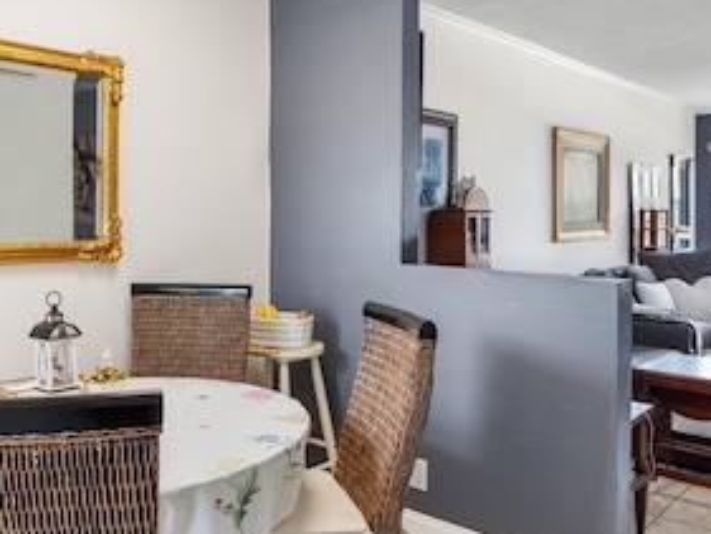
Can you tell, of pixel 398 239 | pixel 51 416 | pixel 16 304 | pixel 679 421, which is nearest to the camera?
pixel 51 416

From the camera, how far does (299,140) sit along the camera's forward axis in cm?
320

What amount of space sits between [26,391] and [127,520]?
1123 mm

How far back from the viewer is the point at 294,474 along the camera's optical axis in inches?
74.7

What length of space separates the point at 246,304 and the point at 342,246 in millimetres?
550

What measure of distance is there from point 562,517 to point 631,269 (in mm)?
3768

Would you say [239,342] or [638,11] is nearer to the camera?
[239,342]

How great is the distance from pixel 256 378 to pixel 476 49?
2.63 m

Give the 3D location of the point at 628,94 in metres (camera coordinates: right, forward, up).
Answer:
(2.36, 6.73, 1.53)

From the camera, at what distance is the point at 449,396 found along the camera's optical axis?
9.61 ft

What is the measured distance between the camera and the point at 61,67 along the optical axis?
2446 mm

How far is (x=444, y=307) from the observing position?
2881mm

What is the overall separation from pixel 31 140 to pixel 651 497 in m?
3.14

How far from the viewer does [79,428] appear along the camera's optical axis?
1049 mm

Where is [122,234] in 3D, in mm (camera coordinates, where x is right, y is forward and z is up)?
(-865, 2695, 125)

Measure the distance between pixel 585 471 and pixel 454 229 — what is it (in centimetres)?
147

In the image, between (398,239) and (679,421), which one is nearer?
(398,239)

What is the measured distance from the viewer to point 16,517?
1.05 meters

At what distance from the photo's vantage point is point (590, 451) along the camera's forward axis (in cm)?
263

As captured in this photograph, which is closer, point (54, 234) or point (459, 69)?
point (54, 234)

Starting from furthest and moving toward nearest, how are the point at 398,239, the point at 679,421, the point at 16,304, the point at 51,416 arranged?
the point at 679,421 > the point at 398,239 > the point at 16,304 > the point at 51,416

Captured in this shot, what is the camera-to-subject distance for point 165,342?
2.66 metres

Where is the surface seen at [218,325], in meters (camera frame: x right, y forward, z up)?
(-0.50, 2.68, -0.20)
